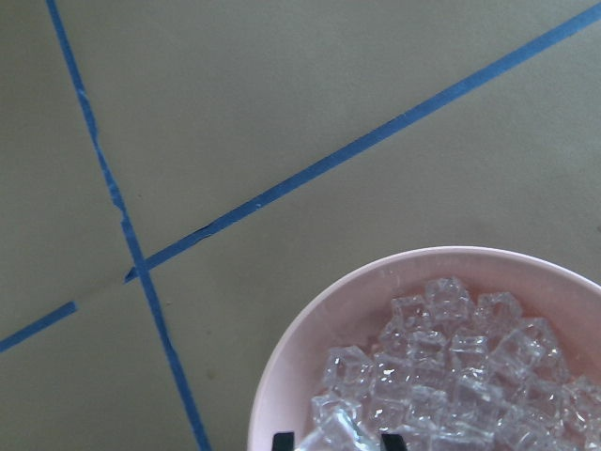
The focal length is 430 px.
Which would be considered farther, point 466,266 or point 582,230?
point 582,230

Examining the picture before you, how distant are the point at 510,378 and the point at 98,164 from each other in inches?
14.13

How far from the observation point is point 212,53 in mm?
370

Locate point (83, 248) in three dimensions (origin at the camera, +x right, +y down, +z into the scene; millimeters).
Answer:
(-191, 21, 380)

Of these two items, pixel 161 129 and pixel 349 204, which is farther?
pixel 161 129

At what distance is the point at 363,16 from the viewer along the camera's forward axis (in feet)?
1.103

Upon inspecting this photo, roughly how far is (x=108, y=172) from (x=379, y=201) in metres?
0.240

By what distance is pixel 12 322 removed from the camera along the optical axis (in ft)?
1.284

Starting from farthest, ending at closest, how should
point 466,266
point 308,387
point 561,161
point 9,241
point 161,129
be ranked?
point 9,241 > point 161,129 > point 561,161 > point 308,387 > point 466,266

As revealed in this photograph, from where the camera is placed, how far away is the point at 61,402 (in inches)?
14.35

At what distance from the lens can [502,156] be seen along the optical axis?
0.962ft

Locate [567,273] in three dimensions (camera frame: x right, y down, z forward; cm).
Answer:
(11.4, 2.1, 18.6)

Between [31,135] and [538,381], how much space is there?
1.512 feet

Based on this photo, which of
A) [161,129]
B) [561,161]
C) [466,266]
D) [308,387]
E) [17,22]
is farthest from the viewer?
[17,22]

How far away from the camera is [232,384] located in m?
0.323

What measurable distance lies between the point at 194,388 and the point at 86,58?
12.50 inches

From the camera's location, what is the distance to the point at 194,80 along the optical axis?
0.371 m

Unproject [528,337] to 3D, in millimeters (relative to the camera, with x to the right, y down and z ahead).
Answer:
(121, 61, 232)

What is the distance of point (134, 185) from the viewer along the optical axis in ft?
1.224

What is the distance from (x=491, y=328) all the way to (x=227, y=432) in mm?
202

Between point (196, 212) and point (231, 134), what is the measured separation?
6.9 cm

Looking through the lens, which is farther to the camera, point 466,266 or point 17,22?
point 17,22

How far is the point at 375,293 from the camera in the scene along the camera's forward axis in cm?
24.0
